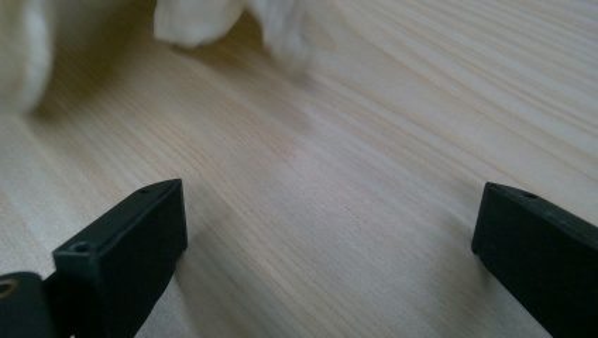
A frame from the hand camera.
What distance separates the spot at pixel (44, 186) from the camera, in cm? Around 10.8 cm.
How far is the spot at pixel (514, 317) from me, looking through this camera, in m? Around 0.088 m.
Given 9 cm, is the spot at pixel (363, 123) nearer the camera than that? Nope.
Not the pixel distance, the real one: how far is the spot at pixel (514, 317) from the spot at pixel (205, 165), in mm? Around 108 mm.
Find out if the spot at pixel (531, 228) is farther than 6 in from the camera Nope.
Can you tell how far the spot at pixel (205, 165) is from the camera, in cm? Around 11.1 cm.
